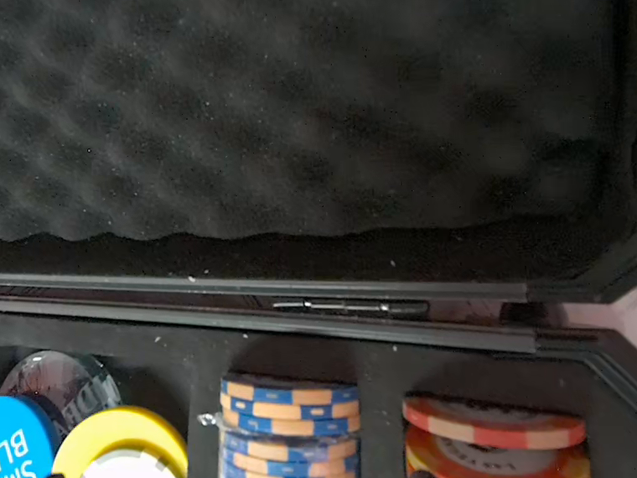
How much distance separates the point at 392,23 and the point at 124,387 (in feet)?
0.458

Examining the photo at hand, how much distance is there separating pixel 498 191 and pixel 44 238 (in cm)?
15.8

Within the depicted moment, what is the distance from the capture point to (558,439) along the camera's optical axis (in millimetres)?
132

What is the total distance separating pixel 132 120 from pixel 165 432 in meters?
0.091

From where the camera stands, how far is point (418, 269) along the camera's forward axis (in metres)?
0.149

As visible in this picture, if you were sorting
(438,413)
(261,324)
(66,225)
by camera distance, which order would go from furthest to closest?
(66,225) → (261,324) → (438,413)

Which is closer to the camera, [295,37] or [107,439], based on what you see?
[295,37]

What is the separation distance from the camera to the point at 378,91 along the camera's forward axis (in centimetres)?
14.3

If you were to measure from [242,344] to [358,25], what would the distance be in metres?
0.090

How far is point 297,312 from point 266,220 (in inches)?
1.06

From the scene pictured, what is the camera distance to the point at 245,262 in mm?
167

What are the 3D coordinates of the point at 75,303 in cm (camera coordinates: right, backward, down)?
(-8.6, -19.0, 2.1)

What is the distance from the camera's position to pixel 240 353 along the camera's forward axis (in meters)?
0.169

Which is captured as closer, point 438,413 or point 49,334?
point 438,413

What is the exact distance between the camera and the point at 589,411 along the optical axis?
0.461ft

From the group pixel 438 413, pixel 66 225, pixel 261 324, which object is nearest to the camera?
pixel 438 413

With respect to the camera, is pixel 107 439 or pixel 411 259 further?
pixel 107 439

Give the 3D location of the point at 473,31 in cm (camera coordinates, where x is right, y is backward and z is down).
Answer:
(3.4, -13.0, -4.4)

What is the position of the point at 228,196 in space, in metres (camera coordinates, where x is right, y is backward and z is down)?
(-0.028, -0.169, -0.012)

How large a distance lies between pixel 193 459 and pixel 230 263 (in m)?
0.056

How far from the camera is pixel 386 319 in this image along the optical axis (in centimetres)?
15.5

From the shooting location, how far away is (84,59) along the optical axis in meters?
0.161

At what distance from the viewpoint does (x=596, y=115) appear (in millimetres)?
133
